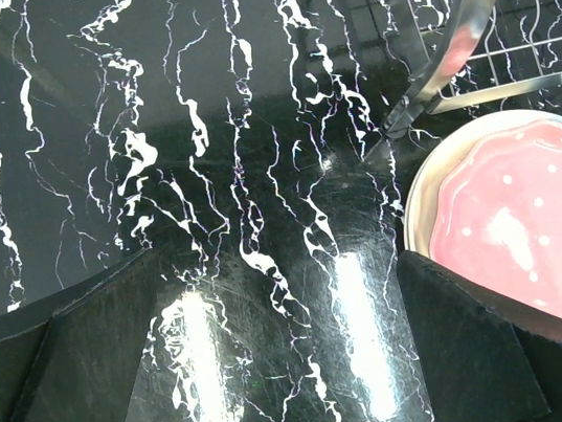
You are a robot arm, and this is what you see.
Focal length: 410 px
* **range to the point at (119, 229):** 344 millimetres.
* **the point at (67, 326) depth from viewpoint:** 86 millimetres.
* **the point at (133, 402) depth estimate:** 325 millimetres.
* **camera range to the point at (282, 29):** 371 millimetres.
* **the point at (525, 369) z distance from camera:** 74 millimetres.
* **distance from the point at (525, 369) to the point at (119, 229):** 325 millimetres.
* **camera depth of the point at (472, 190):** 321 millimetres.
